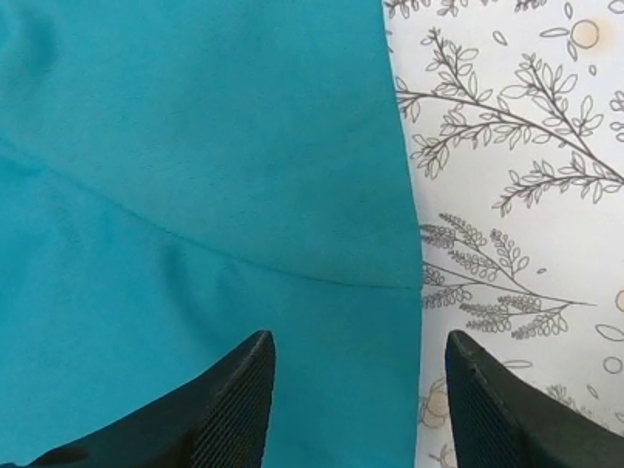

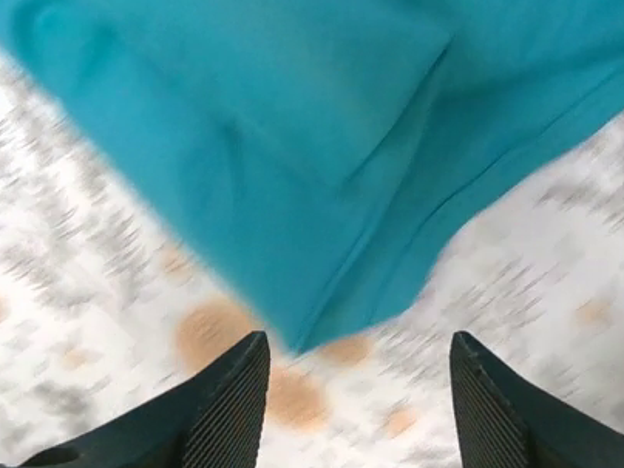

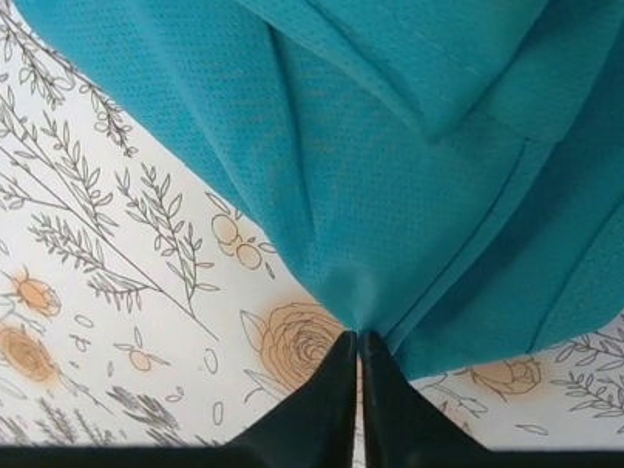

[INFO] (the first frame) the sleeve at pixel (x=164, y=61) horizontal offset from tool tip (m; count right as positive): -0.06
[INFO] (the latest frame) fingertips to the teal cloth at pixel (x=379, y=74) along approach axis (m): 0.02
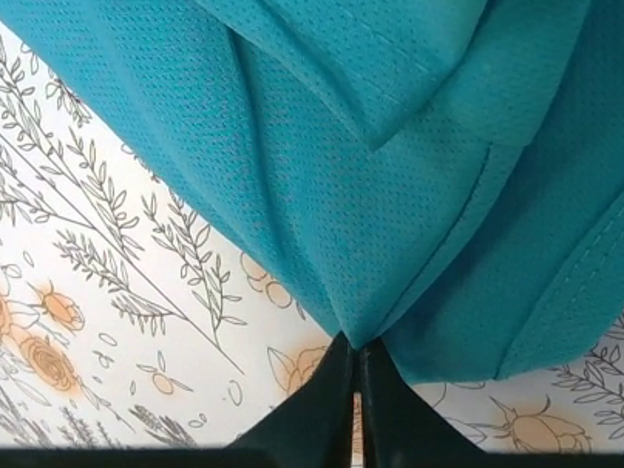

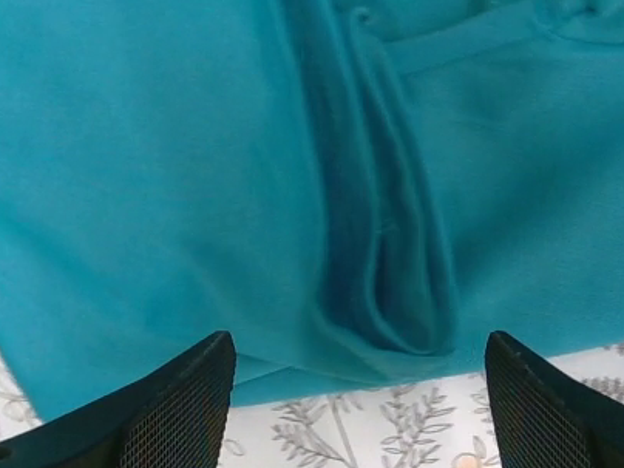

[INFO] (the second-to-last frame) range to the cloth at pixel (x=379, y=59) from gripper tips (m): 0.08
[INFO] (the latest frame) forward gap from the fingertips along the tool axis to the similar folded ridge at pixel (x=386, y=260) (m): 0.04
